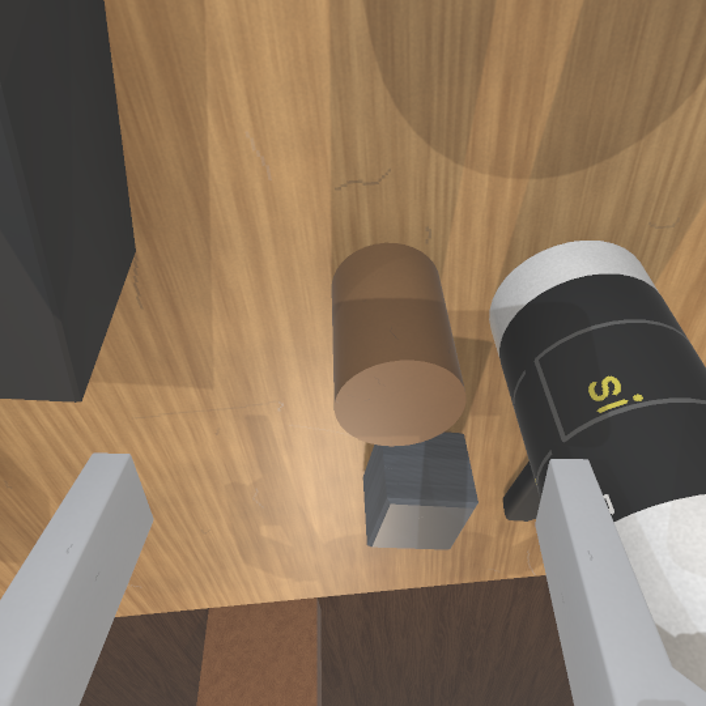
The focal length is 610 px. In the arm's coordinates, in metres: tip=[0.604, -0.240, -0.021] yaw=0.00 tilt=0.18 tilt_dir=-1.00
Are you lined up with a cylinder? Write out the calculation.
Cylinder: at (392, 348)
Where the gripper would land: (335, 270)
Error right in the image ≈ 0.012 m
Error up in the image ≈ 0.008 m, after correcting for the viewing angle (in raw pixels, the point is below the landing spot)
Image right, in the arm's axes = (cos(yaw), sin(yaw)) = (cos(0.00), sin(0.00)) = (1.000, 0.000)
Image up, in the arm's axes = (-sin(yaw), cos(yaw)) = (0.000, 1.000)
Move = error right × image right + error up × image up = 0.012 × (1.000, 0.000) + 0.008 × (0.000, 1.000) = (0.012, 0.008) m
Goal = tip + move = (0.604, -0.240) + (0.012, 0.008) = (0.616, -0.232) m
Length of the move = √(0.012² + 0.008²) = 0.014 m
Lined up (within 0.02 m)? 0.014 < 0.02, so yes
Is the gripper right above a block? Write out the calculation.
Block: at (419, 493)
Where the gripper would land: (335, 270)
Error right in the image ≈ 0.022 m
Error up in the image ≈ -0.071 m
Image right, in the arm's axes = (cos(yaw), sin(yaw)) = (cos(0.00), sin(0.00)) = (1.000, 0.000)
Image up, in the arm's axes = (-sin(yaw), cos(yaw)) = (0.000, 1.000)
Move = error right × image right + error up × image up = 0.022 × (1.000, 0.000) + (-0.071) × (0.000, 1.000) = (0.022, -0.071) m
Goal = tip + move = (0.604, -0.240) + (0.022, -0.071) = (0.626, -0.311) m
Length of the move = √(0.022² + (-0.071)²) = 0.074 m
Lined up (within 0.02 m)? 0.074 ≥ 0.02, so no
